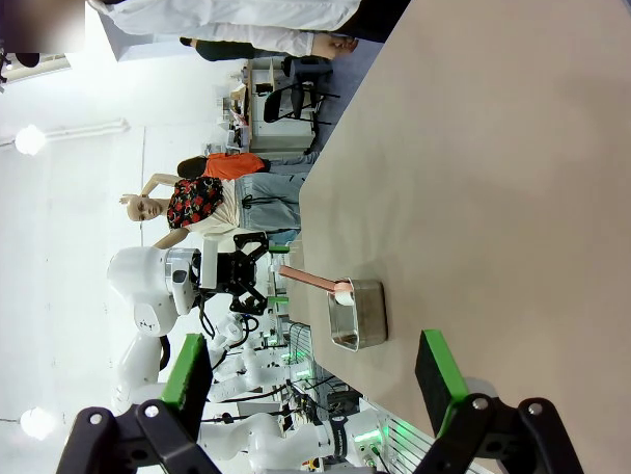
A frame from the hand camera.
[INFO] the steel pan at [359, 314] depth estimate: 23.3 inches.
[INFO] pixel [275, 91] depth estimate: 149.3 inches.
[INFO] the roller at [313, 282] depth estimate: 26.6 inches.
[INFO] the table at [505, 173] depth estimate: 12.7 inches.
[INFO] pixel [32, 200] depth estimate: 162.2 inches.
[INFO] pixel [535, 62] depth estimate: 10.3 inches.
